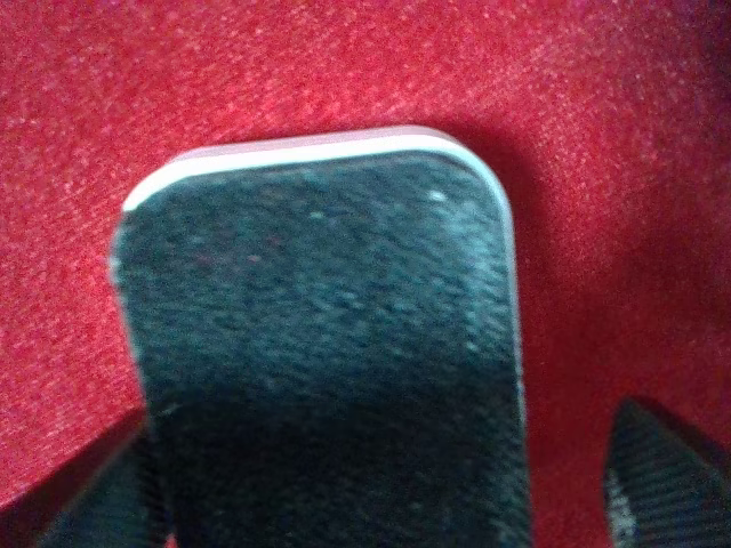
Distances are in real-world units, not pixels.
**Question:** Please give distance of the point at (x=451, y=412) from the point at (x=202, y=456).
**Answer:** 1.4 in.

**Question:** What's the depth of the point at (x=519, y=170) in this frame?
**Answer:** 4.8 in.

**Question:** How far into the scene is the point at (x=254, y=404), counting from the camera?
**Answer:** 3.9 in.

